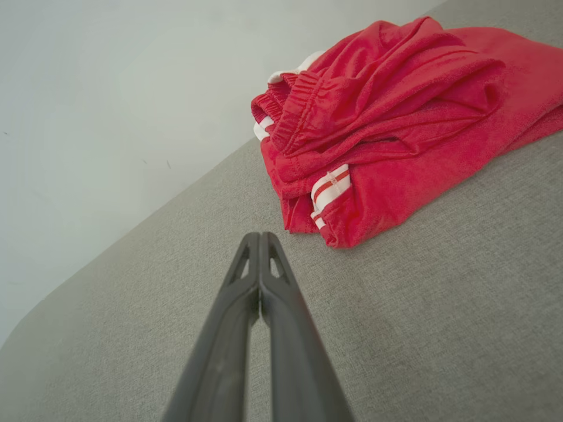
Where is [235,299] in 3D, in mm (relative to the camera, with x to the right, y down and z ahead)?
(-12, 22, 73)

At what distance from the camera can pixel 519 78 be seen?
178 mm

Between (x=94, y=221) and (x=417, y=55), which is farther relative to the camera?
(x=94, y=221)

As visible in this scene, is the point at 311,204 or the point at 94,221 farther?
the point at 94,221

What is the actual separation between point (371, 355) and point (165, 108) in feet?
1.722

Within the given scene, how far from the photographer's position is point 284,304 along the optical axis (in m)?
0.072

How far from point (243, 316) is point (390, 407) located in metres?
0.113

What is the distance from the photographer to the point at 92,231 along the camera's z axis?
643mm

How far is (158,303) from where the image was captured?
27.0 cm

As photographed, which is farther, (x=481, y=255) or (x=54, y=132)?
(x=54, y=132)

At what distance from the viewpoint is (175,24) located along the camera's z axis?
1.476 feet

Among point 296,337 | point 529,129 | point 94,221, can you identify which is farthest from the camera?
point 94,221

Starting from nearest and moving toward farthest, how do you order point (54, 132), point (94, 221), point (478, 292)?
point (478, 292), point (54, 132), point (94, 221)

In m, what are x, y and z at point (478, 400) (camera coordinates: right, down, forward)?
(0.082, 0.079, 0.120)

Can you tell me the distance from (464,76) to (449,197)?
7.2 centimetres

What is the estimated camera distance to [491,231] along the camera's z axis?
154 millimetres

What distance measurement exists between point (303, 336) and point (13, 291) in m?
0.964

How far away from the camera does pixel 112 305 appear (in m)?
0.317

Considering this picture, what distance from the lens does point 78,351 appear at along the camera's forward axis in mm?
301

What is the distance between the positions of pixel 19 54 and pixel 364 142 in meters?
0.569

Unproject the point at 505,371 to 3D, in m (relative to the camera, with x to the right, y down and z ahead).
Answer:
(0.093, 0.067, 0.120)

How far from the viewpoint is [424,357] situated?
0.141m

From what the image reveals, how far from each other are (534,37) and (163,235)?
411 mm
